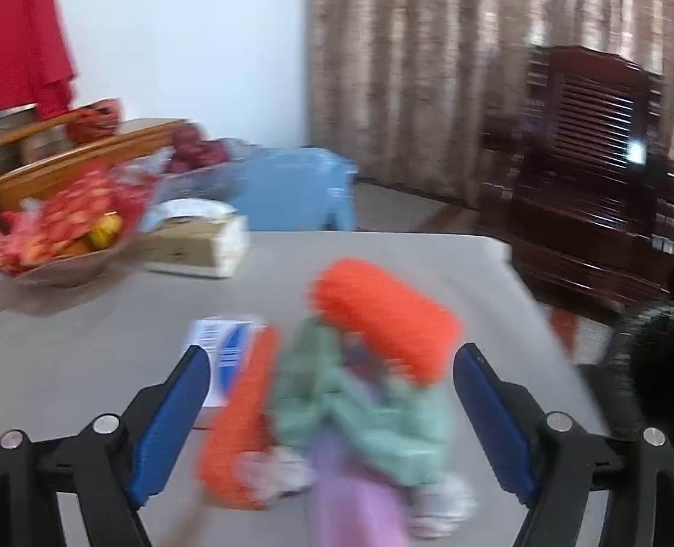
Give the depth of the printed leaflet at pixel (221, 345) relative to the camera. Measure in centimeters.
29.5

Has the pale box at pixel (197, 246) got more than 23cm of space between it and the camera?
yes

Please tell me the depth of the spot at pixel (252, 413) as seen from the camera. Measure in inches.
8.5

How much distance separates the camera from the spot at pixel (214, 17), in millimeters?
1580

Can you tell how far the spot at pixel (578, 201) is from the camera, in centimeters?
113.7

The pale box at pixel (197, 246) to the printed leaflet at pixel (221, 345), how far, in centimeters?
16.7

